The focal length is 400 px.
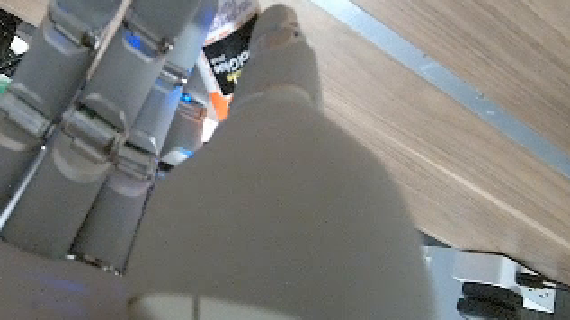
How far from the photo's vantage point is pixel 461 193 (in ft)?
1.803

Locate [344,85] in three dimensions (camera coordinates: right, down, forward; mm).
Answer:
(46, -61, 387)

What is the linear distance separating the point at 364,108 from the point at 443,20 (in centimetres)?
12.8

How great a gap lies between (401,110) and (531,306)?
0.520 metres

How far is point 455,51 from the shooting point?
325 mm

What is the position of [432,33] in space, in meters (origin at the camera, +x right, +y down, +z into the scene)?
(0.091, -0.078, 0.311)

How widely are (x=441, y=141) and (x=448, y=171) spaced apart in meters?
0.068

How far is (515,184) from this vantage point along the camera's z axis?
1.626 feet

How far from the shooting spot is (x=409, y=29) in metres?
0.311

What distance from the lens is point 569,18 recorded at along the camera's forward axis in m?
0.285

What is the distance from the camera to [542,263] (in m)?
0.723

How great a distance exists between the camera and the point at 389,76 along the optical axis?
36.5 cm

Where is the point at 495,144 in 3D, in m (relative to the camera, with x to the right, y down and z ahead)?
(0.175, -0.012, 0.431)

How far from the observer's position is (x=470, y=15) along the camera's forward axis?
0.956 ft

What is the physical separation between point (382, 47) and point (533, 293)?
1.909ft

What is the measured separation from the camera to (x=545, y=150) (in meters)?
0.424
